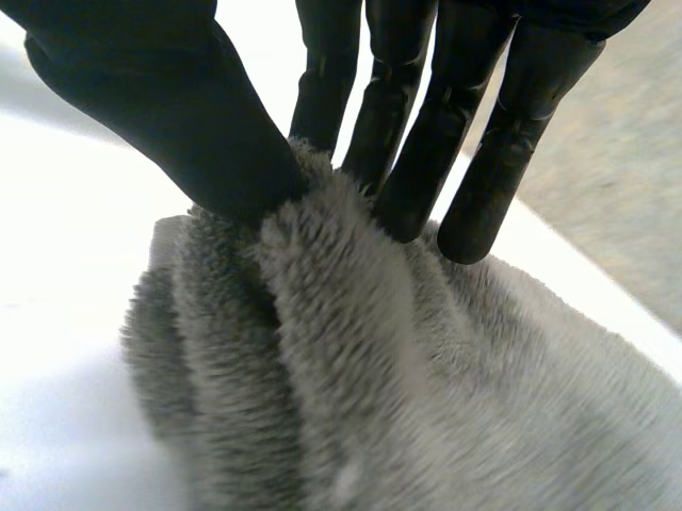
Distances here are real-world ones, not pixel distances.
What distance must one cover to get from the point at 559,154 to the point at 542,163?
2.9cm

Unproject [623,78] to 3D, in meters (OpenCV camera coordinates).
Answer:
(0.422, -0.256, 0.612)

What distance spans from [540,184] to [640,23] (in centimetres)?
25.8

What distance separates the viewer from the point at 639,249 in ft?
1.890

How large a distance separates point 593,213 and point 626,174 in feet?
0.226

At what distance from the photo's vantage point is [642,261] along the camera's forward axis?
0.574 metres

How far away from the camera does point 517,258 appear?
46.4cm

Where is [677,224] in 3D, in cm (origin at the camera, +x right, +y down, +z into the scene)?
(44.7, -3.7, 54.7)

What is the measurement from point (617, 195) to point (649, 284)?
13.4 cm

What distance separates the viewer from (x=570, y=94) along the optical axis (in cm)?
67.1

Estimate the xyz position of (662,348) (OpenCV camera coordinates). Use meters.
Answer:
(0.364, 0.108, 0.465)

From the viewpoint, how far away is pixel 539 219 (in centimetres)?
68.7

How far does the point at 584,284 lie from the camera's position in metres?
0.513

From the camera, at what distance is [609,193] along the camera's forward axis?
0.614 metres

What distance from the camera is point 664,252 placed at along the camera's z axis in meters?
0.554

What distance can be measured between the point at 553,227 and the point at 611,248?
0.091 meters

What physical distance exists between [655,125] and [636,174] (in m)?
0.069

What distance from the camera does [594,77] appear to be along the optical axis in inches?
25.39
